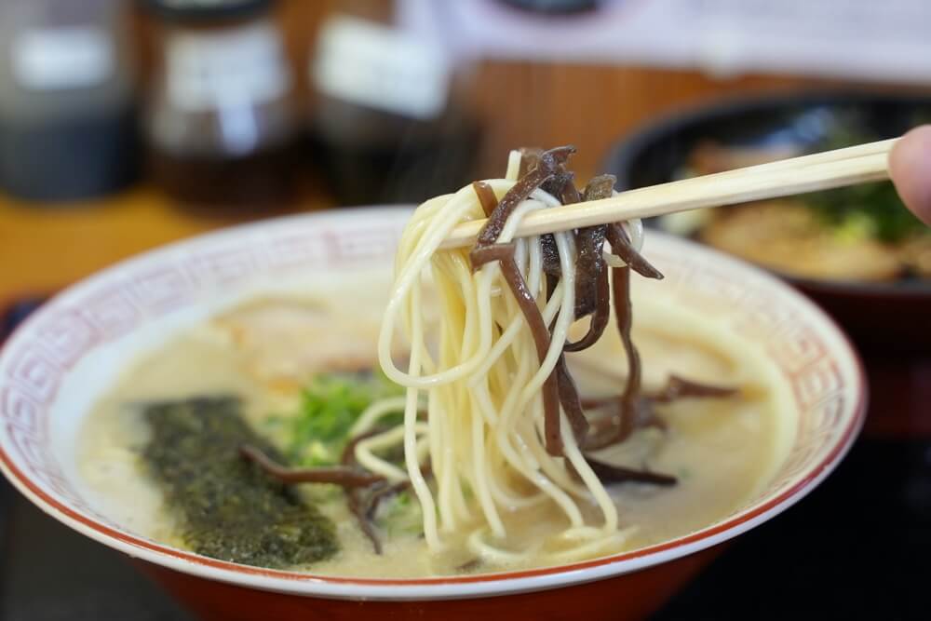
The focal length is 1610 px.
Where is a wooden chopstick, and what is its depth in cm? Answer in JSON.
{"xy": [709, 191], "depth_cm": 34.5}
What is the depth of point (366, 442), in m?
0.411
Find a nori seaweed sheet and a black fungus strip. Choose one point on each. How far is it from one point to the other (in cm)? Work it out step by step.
Nori seaweed sheet: pixel (230, 487), depth ≈ 40.2 cm
Black fungus strip: pixel (535, 331), depth ≈ 36.4 cm
Offset across the image ≈ 8.4 cm
Depth offset = 40.2 - 36.4 = 3.8 cm
Distance = sqrt(offset across the image^2 + depth offset^2) = sqrt(8.4^2 + 3.8^2) = 9.2 cm
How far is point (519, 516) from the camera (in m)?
0.391
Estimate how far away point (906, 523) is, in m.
0.441
